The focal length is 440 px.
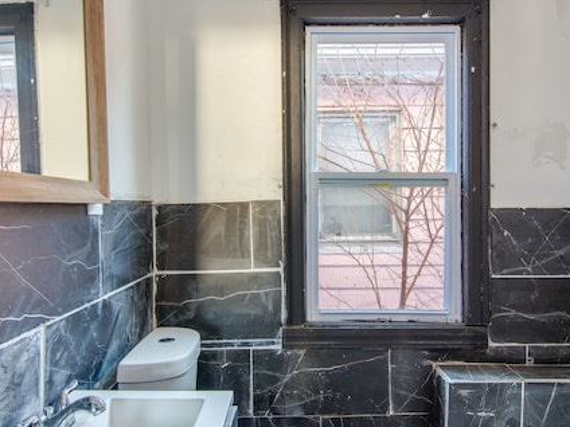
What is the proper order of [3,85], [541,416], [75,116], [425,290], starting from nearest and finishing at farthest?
[3,85] → [75,116] → [541,416] → [425,290]

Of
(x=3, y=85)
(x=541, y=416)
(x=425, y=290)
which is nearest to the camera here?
(x=3, y=85)

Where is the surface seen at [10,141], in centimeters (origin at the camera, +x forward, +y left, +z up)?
(93, 57, 15)

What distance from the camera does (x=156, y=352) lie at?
4.84 ft

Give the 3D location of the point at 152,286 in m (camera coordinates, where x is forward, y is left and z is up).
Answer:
(1.86, 0.56, -0.31)

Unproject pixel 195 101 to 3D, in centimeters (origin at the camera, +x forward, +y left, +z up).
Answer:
(189, 37, 46)

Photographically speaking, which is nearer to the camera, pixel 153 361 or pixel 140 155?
pixel 153 361

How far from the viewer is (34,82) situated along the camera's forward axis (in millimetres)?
1030

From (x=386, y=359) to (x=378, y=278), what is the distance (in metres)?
0.35

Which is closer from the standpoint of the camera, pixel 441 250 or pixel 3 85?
pixel 3 85

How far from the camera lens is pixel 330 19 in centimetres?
192

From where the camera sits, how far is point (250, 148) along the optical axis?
1.88m

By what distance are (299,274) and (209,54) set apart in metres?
0.99

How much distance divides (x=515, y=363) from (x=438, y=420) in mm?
419

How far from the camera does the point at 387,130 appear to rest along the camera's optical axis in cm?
197

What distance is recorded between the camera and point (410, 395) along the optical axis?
5.93 feet

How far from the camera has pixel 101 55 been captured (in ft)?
4.51

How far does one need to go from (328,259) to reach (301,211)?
0.26 m

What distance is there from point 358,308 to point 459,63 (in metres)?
1.13

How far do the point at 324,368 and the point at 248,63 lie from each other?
1316 mm

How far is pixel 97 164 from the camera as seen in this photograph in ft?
4.39

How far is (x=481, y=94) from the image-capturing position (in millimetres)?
1868

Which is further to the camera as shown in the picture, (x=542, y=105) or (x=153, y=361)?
(x=542, y=105)
